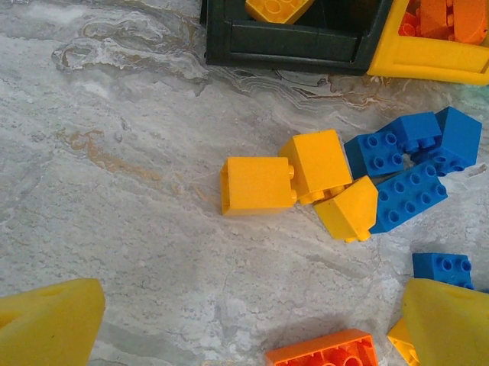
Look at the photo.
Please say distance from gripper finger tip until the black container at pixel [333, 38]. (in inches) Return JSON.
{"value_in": 7.3}

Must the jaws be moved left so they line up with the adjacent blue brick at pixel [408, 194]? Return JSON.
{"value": false}

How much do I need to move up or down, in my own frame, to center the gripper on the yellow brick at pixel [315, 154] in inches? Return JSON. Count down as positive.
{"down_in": -0.2}

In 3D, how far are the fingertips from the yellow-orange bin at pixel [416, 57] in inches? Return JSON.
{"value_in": 8.8}

